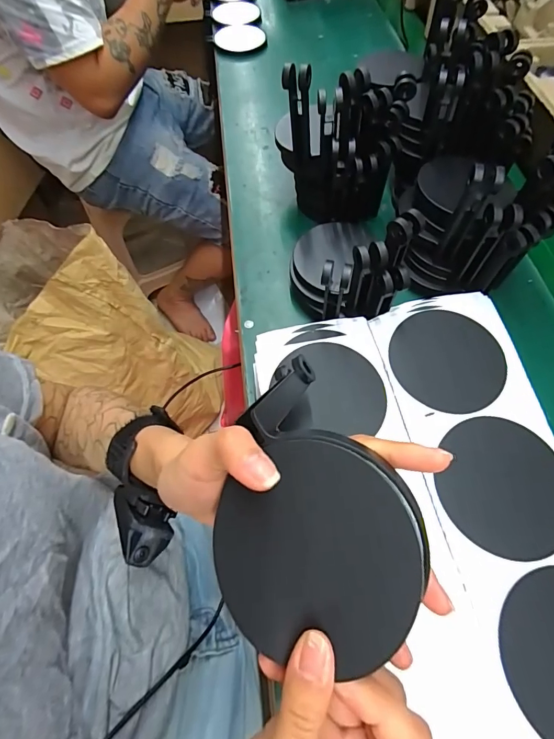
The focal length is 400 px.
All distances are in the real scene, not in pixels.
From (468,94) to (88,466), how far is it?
50.7cm

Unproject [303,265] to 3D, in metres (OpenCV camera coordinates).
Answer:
(0.029, -0.118, 0.418)

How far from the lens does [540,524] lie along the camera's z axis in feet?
0.98

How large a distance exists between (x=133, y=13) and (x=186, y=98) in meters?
0.37

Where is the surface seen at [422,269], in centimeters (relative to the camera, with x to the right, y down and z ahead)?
(15.7, -11.3, 41.3)

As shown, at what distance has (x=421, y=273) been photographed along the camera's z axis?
41.7 cm

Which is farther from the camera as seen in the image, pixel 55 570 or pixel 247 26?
pixel 247 26

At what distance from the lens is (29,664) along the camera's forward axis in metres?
0.25

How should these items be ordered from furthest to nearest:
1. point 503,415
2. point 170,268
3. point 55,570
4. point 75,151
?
point 170,268
point 75,151
point 503,415
point 55,570

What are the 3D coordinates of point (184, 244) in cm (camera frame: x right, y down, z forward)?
(-32.6, -45.5, 133.8)

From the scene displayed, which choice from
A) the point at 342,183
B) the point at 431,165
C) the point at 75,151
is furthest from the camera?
the point at 75,151

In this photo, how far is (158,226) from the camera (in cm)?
138.3

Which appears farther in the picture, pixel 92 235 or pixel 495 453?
pixel 92 235

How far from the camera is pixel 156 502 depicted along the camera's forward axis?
310 millimetres

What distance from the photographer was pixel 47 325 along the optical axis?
72.1 centimetres

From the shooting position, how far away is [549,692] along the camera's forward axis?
10.52 inches

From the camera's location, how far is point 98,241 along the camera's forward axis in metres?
0.66

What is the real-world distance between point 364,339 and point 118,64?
596 millimetres

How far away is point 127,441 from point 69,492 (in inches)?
2.51

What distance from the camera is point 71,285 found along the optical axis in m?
0.68

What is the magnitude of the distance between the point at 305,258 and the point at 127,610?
1.153 feet

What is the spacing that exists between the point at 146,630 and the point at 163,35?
121.9 centimetres

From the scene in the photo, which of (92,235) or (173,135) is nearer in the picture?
(92,235)
